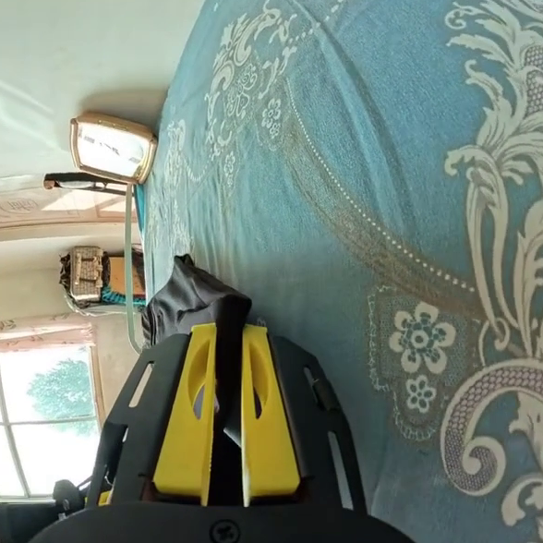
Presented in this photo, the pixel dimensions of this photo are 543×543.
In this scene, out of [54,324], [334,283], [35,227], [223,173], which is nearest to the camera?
[334,283]

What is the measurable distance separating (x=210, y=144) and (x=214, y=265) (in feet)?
0.884

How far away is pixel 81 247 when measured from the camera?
8.181 ft

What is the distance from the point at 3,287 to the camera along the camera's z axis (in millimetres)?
2426

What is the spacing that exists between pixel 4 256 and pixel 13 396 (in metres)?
2.301

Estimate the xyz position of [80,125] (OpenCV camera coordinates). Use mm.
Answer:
(-808, -730, 896)

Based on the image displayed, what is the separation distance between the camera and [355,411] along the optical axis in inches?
7.39

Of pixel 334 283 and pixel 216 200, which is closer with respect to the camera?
pixel 334 283

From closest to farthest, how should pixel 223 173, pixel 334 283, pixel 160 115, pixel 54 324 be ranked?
pixel 334 283 → pixel 223 173 → pixel 160 115 → pixel 54 324

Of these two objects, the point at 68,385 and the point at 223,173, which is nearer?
the point at 223,173

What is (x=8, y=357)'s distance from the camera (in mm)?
2399

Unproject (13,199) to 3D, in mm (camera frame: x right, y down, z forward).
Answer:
(-1998, -739, 1402)

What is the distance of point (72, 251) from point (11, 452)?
371.5 cm

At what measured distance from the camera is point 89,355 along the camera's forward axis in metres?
3.058

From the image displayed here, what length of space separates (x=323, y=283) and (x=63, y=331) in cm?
406.0

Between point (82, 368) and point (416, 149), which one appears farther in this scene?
point (82, 368)

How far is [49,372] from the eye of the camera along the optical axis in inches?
107.45

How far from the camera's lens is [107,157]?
3.793ft

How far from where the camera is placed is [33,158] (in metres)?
1.054

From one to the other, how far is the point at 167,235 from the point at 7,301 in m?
3.722

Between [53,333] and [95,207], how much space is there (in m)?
2.246

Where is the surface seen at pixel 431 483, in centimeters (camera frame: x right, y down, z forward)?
(11.7, 12.9, 11.7)

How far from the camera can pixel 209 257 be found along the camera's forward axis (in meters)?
0.510
